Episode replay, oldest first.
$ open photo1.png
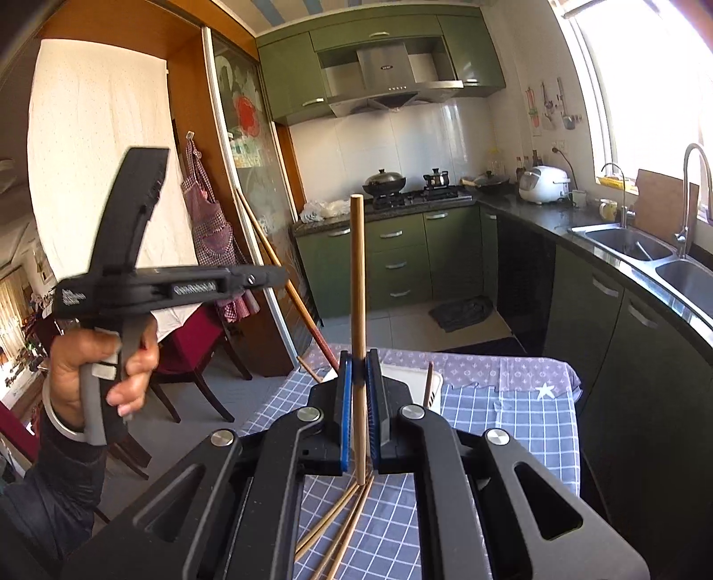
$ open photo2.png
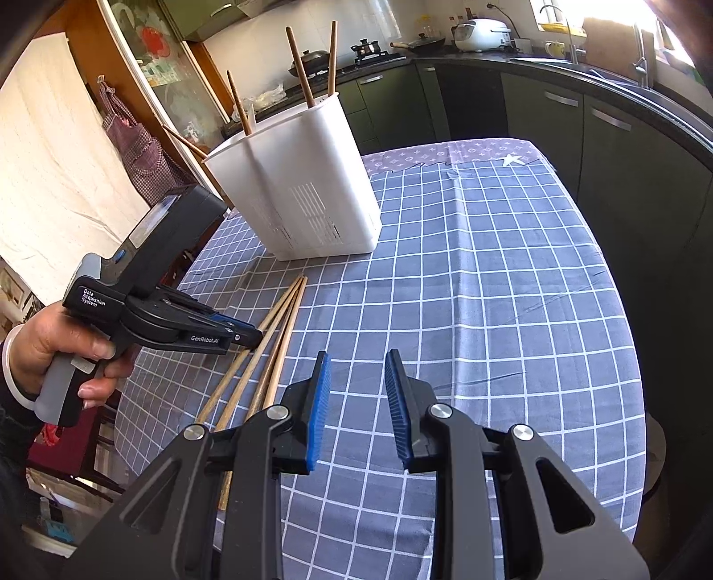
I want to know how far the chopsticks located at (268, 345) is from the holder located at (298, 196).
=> 0.5 ft
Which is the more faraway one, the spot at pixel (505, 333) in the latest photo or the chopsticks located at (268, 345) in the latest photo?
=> the chopsticks located at (268, 345) in the latest photo
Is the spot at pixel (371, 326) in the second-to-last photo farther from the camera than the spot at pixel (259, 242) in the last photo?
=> yes
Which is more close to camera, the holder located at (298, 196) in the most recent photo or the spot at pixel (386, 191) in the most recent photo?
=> the holder located at (298, 196) in the most recent photo
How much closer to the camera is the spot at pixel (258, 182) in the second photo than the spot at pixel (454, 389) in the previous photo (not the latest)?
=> 0.8 ft
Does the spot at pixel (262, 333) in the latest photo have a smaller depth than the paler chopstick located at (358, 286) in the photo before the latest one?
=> no
